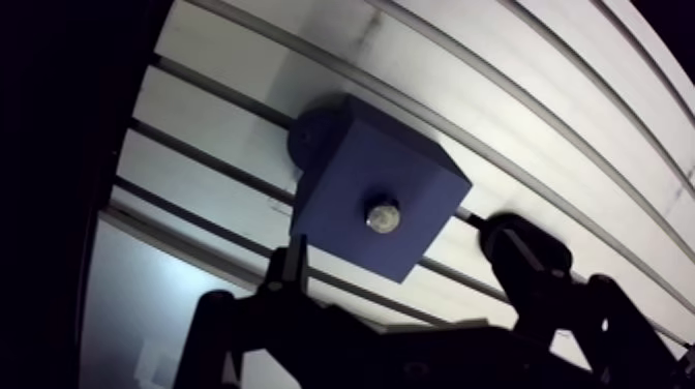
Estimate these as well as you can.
Tell me the distance from the viewpoint to the point at 558,35. In cm, please.

Roughly 23.3 cm.

From where this photo was taken, how far away is the point at 457,231 (cm)?

It's roughly 30.1 cm from the lens.

Depth to the point at 191,37, please. In cm, please.

23.3 cm, roughly.

Work out how far the point at 185,154 is from the camera's viewpoint. In cm, please.

Depth: 27.1 cm.

Checking: how far is the point at 335,99 from my camera right now (cm)?

It's 25.5 cm away.

distance from camera to the point at 622,197 (cm)?

About 28.9 cm.

how far away is the point at 246,182 from the camera in this shot
In cm, please.

Looks like 28.3 cm.

How far do you reckon the point at 457,231 is from the point at 246,182 (cm)?

Around 16.5 cm.

